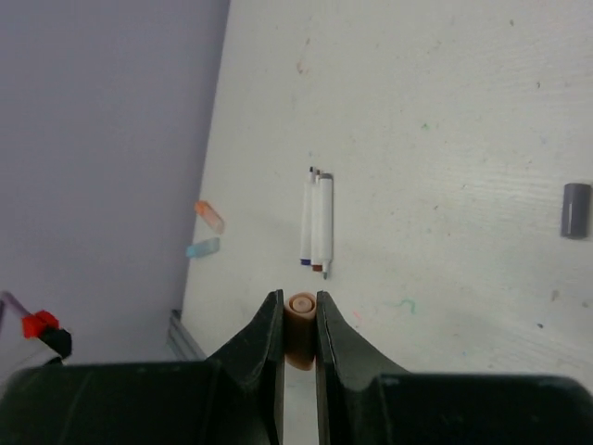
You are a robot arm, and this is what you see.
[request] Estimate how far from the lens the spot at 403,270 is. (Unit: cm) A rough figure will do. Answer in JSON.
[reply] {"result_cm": 30}
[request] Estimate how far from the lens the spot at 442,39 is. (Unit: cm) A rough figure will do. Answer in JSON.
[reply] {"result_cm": 29}
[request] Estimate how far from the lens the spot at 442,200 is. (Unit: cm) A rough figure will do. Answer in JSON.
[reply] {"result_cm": 28}
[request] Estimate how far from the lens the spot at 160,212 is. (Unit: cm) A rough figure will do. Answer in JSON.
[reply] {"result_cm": 73}
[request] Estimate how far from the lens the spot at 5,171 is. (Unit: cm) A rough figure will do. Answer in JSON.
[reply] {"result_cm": 58}
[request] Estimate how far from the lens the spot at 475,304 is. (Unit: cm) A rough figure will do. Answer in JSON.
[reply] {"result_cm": 25}
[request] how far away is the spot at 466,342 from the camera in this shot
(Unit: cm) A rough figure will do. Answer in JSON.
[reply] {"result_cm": 25}
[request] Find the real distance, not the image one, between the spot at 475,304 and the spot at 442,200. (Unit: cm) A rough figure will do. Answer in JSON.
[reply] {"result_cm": 8}
